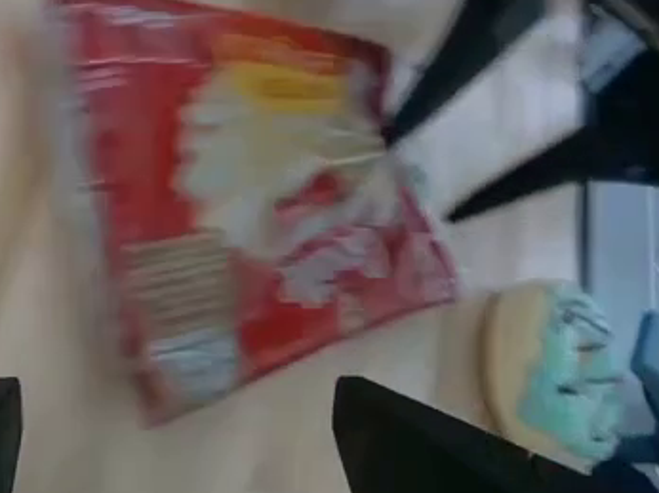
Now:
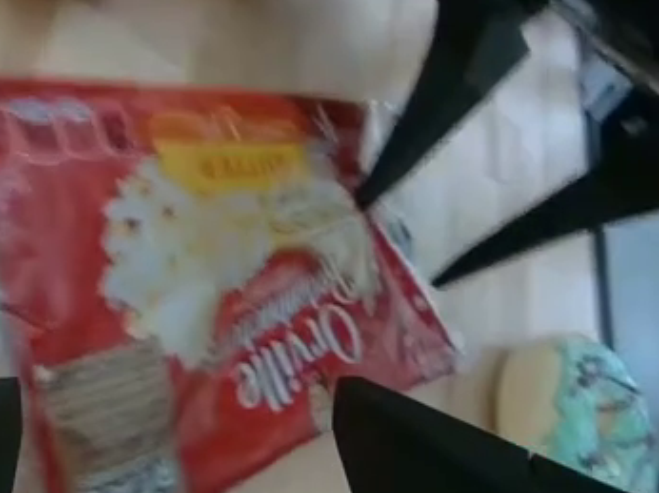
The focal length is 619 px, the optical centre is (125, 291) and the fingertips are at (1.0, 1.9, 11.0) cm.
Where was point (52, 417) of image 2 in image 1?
[133, 289]
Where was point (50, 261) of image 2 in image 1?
[136, 152]
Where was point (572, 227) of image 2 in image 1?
[564, 180]
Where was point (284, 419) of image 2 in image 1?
[320, 318]
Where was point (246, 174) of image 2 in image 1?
[296, 97]
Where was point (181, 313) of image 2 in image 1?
[241, 212]
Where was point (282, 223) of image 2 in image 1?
[323, 146]
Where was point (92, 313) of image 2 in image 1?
[166, 203]
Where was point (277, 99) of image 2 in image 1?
[322, 35]
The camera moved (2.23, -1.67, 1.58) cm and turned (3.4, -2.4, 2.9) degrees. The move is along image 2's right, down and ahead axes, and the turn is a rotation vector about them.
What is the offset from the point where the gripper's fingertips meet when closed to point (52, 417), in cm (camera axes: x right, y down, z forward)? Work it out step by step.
In image 1: (133, 289)
Lens distortion: small
Corrected for the turn = (133, 289) rotated by (-3.4, 2.4, -2.9) degrees = (160, 325)
Shift in x = 160 - 52 = 108 px
Pixels from centre = 160 - 125 = 35 px
Depth = (focal length · move right - pixels from centre · move ahead) / shift = (619 · 2.23 - 35 · 1.58) / 108 = (1380.37 - 55.3) / 108 = 1325.07 / 108 = 12.3 cm
Right of the camera = (x - centre x) · depth / focal length = (52 - 125) · 12.3 / 619 = -1.5 cm
Down from the camera = (y - centre y) · depth / focal length = (417 - 291) · 12.3 / 619 = 2.5 cm
From the fingertips = (right, down, depth) - fingertips = (-1.5, 2.5, 12.3) - (1.0, 1.9, 11.0) = (-2.5, 0.6, 1.3) cm
Between the fingers? maybe
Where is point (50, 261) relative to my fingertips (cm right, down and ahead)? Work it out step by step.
In image 1: (136, 152)
Lens distortion: small
Corrected for the turn = (136, 152) rotated by (-3.4, 2.4, -2.9) degrees = (156, 189)
Shift in x = 156 - 50 = 106 px
Pixels from centre = 156 - 125 = 31 px
Depth = (focal length · move right - pixels from centre · move ahead) / shift = (619 · 2.23 - 31 · 1.58) / 106 = (1380.37 - 48.98) / 106 = 1331.39 / 106 = 12.6 cm
Right of the camera = (x - centre x) · depth / focal length = (50 - 125) · 12.6 / 619 = -1.5 cm
Down from the camera = (y - centre y) · depth / focal length = (261 - 291) · 12.6 / 619 = -0.6 cm
From the fingertips = (right, down, depth) - fingertips = (-1.5, -0.6, 12.6) - (1.0, 1.9, 11.0) = (-2.5, -2.5, 1.6) cm
Between the fingers? no
